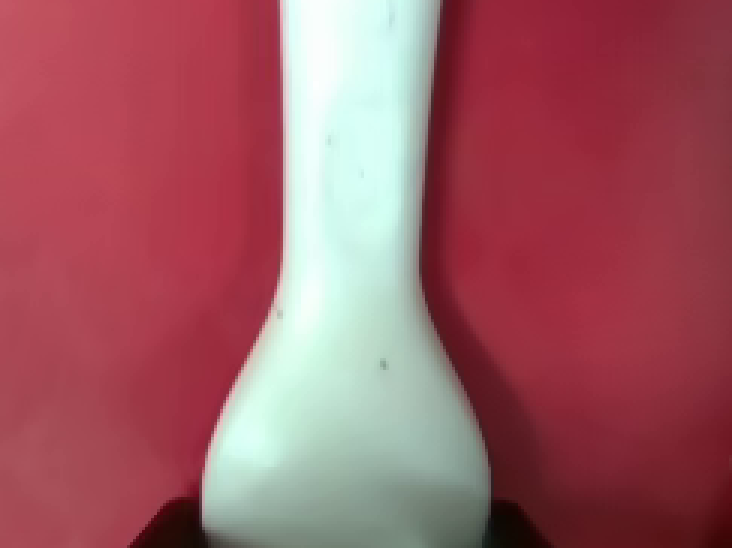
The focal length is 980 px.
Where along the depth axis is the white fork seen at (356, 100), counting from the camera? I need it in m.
About 0.079 m
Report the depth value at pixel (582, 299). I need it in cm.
About 9.6 cm
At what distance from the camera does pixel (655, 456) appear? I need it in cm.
About 10.1 cm
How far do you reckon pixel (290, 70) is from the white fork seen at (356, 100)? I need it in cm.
About 0.7 cm
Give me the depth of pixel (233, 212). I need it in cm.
About 9.2 cm
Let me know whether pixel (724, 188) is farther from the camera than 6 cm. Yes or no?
Yes
